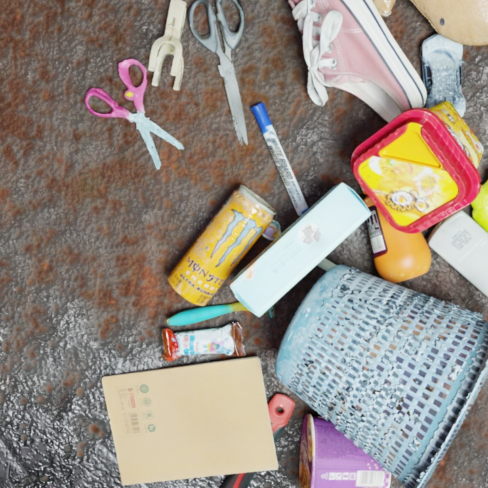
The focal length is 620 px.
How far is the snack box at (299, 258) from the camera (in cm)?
71.0
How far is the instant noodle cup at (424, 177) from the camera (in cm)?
68.0
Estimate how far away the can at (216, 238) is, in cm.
74.2
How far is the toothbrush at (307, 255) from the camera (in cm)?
76.1
